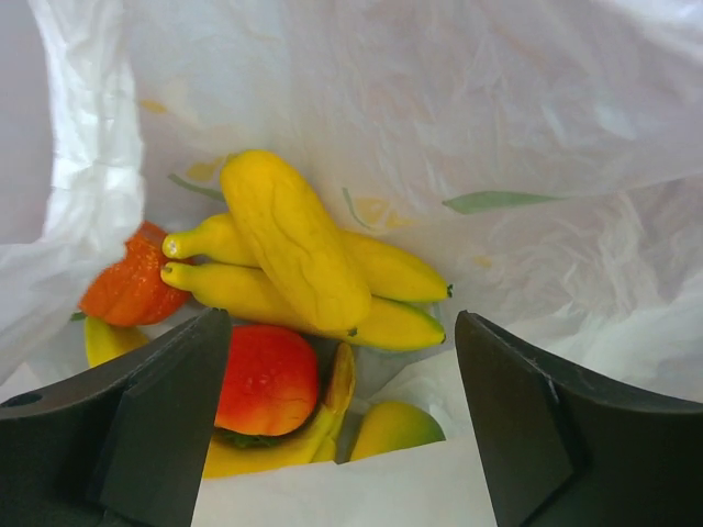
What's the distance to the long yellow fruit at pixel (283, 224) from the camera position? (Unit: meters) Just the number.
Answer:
0.211
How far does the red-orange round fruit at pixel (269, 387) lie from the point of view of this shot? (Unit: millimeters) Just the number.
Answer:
236
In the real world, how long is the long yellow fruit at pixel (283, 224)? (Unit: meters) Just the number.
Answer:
0.107
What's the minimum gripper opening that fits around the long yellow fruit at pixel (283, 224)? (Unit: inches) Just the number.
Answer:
1.7
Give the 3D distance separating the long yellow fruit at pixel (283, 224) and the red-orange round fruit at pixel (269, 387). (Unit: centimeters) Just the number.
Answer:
9.1
